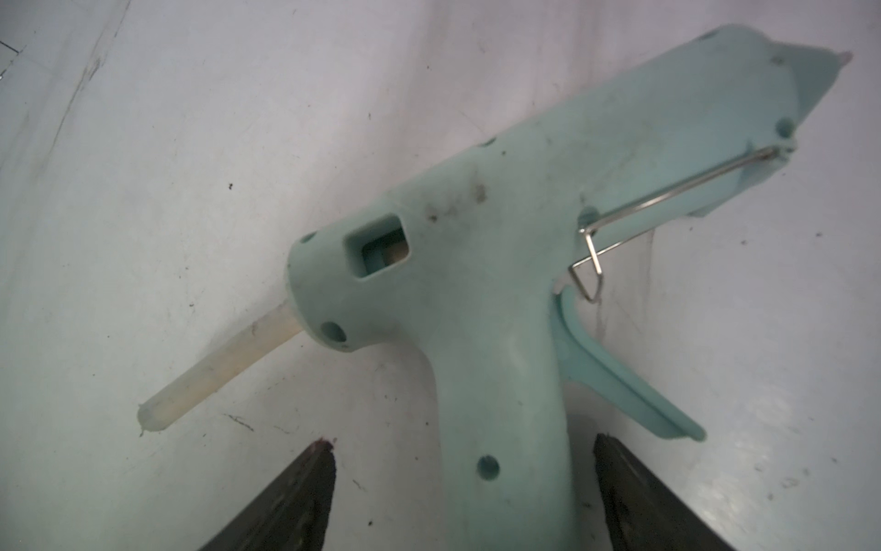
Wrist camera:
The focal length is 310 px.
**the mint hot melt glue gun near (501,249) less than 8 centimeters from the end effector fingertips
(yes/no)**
Yes

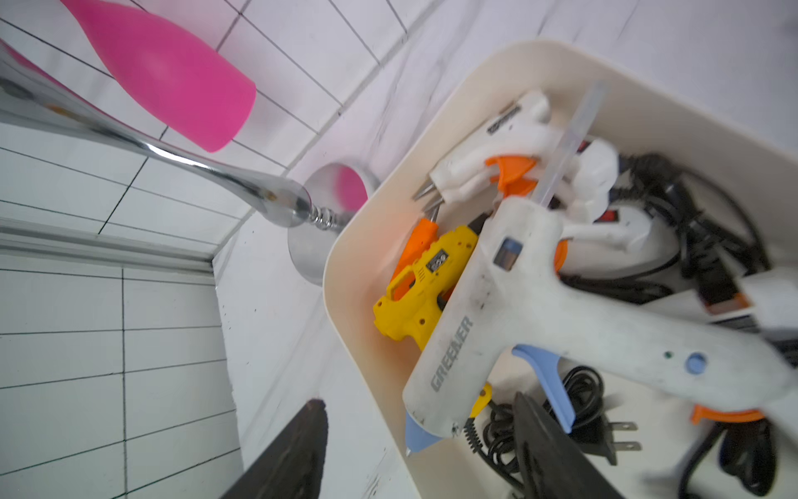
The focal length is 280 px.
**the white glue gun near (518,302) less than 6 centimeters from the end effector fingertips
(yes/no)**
No

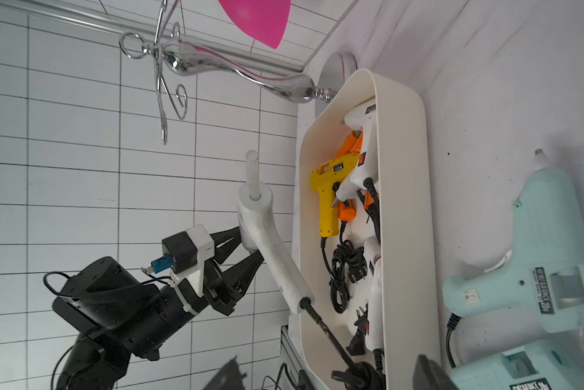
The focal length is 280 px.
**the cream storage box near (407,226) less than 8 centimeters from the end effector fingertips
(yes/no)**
No

